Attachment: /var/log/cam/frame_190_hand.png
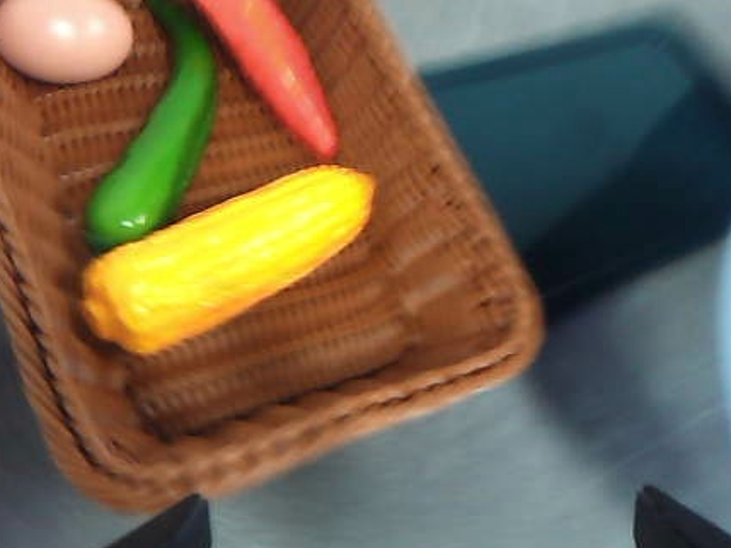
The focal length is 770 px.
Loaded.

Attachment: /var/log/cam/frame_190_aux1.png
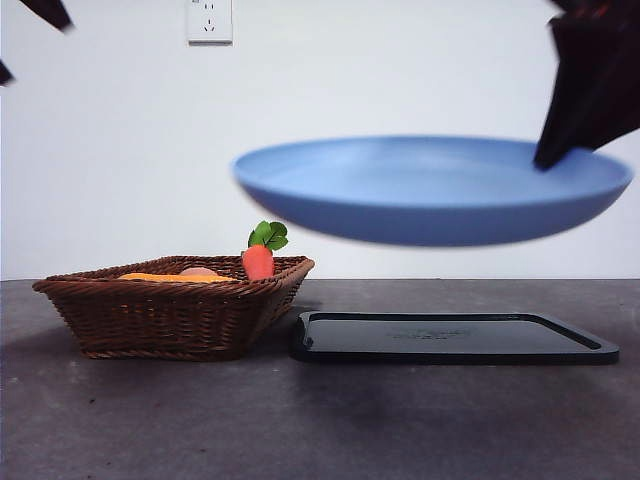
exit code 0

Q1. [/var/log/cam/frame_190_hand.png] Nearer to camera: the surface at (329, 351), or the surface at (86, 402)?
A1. the surface at (86, 402)

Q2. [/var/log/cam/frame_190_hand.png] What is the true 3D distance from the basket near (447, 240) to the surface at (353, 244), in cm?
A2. about 5.6 cm

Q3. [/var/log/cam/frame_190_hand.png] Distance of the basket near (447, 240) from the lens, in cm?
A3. about 35.5 cm

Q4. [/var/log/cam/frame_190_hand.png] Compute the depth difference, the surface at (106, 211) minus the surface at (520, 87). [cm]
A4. about -15.0 cm

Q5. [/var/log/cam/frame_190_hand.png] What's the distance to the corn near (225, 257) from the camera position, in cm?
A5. about 31.5 cm

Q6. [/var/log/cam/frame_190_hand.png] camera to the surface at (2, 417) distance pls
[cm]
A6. about 32.5 cm

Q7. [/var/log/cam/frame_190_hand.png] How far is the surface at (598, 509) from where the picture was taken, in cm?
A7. about 35.9 cm

